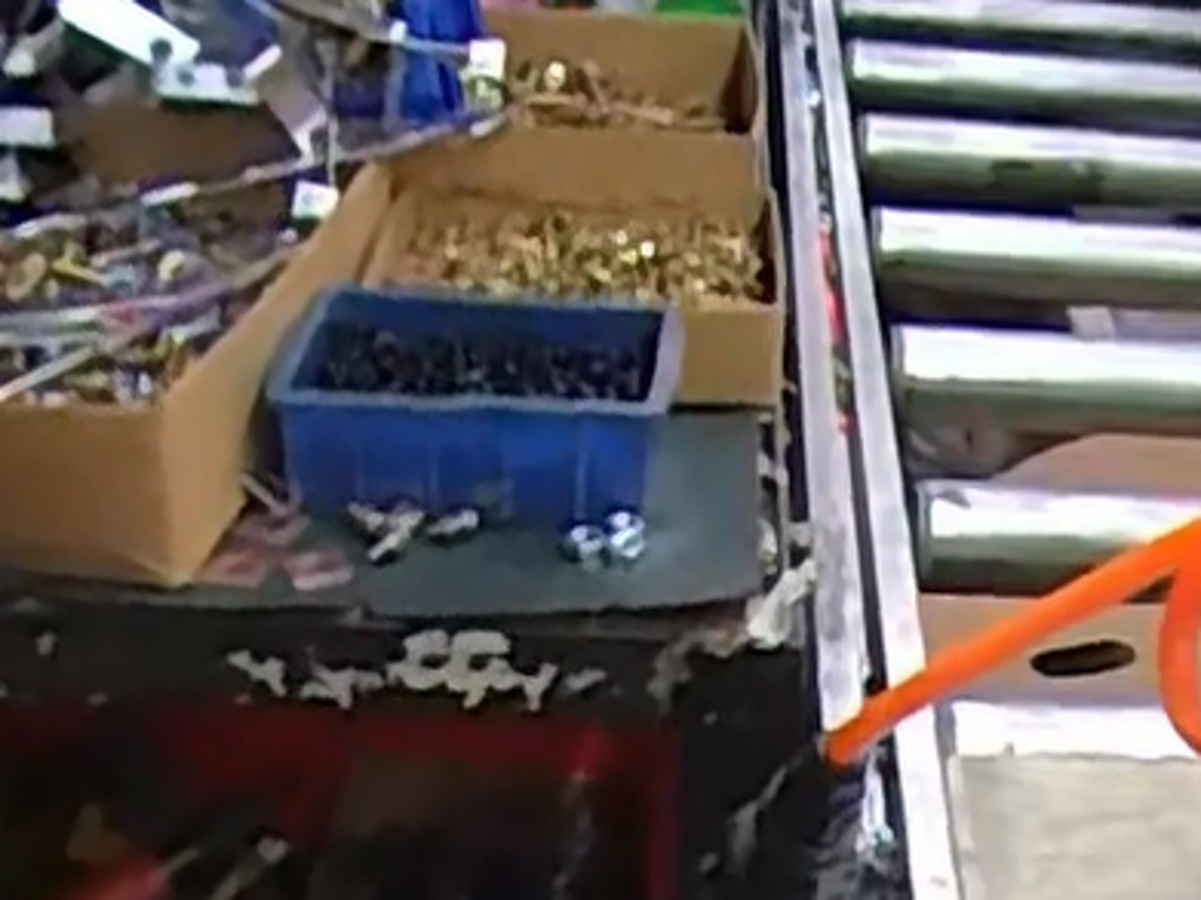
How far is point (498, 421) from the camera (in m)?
0.691
